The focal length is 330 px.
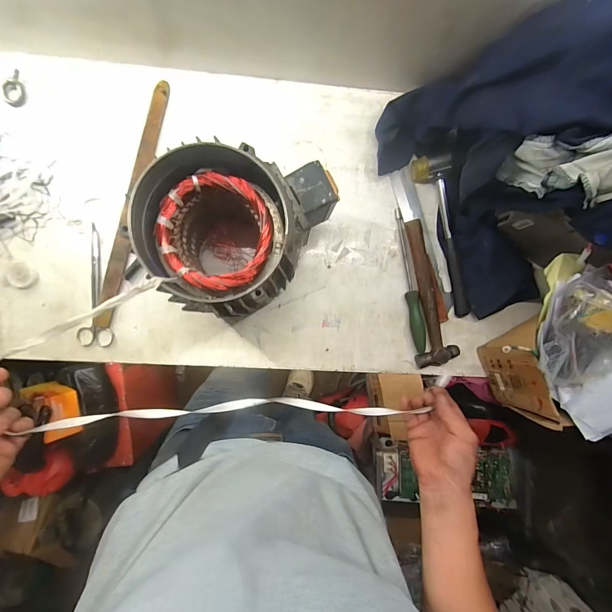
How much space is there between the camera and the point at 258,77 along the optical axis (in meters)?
0.58

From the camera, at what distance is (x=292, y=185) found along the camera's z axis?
42.3 centimetres

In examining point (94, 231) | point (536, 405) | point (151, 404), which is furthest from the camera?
point (151, 404)

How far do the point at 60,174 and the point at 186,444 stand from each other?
1.528 feet

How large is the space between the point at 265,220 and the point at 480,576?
46.8 centimetres

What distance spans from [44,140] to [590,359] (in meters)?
0.86

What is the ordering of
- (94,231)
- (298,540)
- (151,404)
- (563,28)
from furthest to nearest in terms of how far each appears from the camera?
1. (151,404)
2. (94,231)
3. (563,28)
4. (298,540)

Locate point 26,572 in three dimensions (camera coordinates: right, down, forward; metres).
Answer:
(-0.966, 0.924, 1.063)

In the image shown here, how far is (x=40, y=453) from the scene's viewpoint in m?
0.76

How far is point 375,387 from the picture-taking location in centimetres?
110.1

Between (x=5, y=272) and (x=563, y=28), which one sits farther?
(x=5, y=272)

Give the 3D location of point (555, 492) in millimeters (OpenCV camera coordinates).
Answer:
(1116, 835, 1400)

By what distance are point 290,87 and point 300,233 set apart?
322 millimetres

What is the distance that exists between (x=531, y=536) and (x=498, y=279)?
1210mm

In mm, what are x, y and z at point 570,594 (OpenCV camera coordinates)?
(989, 1079, 1136)

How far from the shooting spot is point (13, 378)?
800 millimetres

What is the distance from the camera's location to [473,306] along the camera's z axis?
0.56 metres

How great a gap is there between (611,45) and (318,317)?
0.43 m

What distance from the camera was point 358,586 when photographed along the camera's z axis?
0.25 meters

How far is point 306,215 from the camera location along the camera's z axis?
425 millimetres

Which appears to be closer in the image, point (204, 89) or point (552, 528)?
point (204, 89)

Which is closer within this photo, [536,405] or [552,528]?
[536,405]

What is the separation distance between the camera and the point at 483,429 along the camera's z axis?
91.2cm
